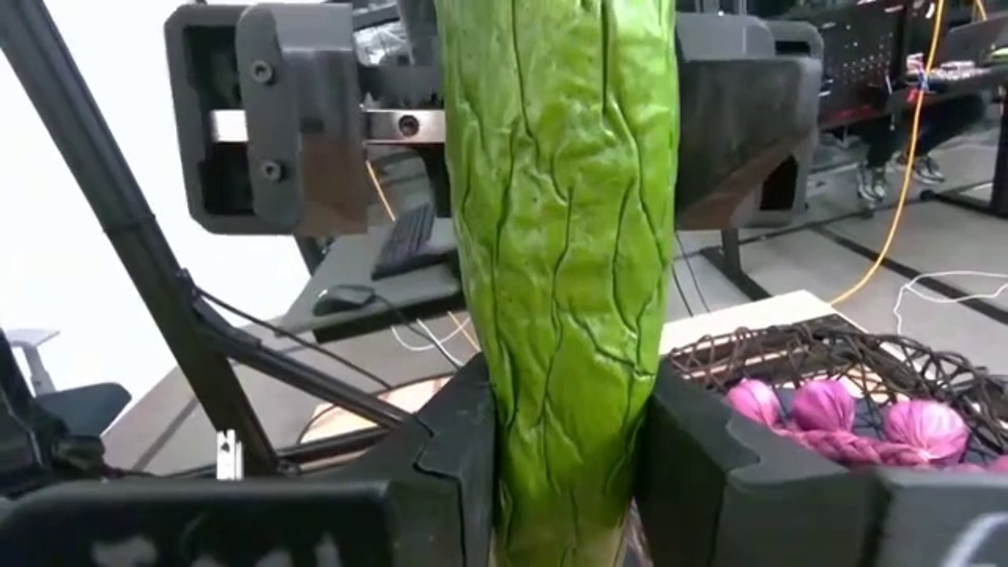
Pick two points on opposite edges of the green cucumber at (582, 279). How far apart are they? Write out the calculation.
True span ≈ 3.2 cm
Edge pixels: (463, 286), (668, 275)
Span in pixels = √((668 − 463)² + (286 − 275)²) = 205 px
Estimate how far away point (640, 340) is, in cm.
7.9
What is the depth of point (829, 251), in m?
2.639
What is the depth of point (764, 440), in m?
0.066
